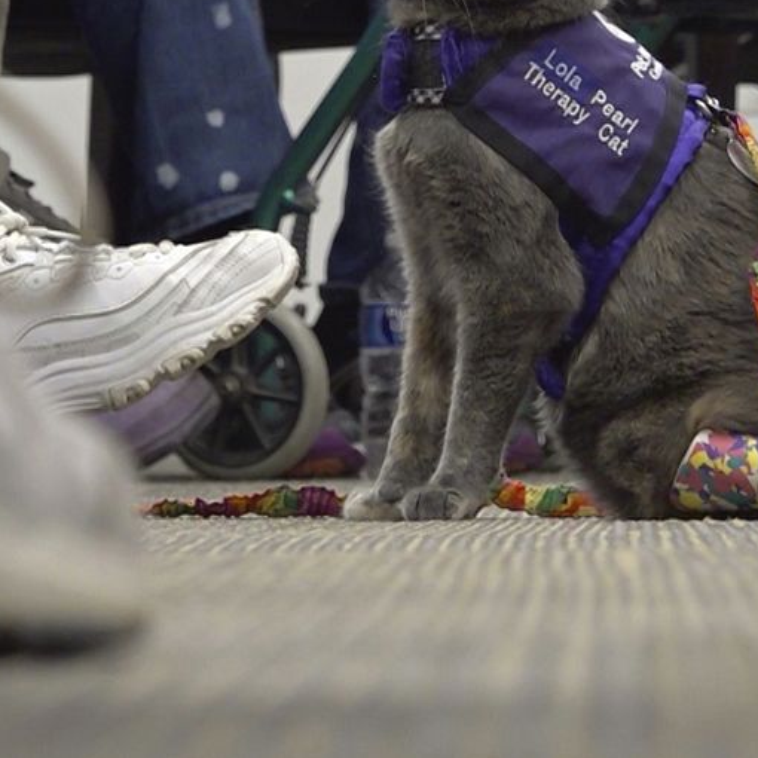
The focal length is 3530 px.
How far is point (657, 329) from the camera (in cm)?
194.9
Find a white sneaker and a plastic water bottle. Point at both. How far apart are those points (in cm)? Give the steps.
White sneaker: pixel (101, 297), depth ≈ 195.0 cm
Plastic water bottle: pixel (381, 355), depth ≈ 241.2 cm
Difference across the image ≈ 14.5 cm
Depth difference = 241.2 − 195.0 = 46.2 cm
Distance = √(difference across the image² + depth difference²) = √(14.5² + 46.2²) = 48.4 cm
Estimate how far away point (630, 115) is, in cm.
192.7
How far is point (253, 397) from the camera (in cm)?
235.2
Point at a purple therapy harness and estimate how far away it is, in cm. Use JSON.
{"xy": [565, 133], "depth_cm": 192.2}
